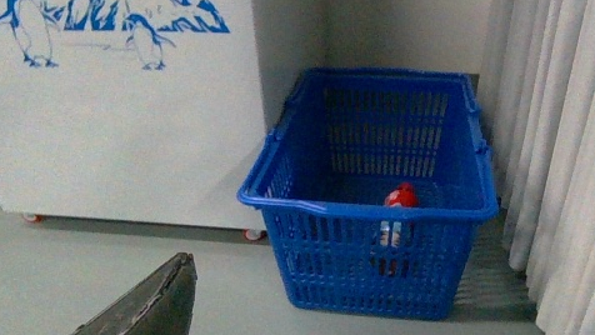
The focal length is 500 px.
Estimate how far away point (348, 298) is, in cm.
78.5
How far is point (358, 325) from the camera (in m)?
0.776
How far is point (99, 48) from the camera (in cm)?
72.2
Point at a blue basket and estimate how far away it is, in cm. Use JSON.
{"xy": [358, 133], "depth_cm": 102.2}
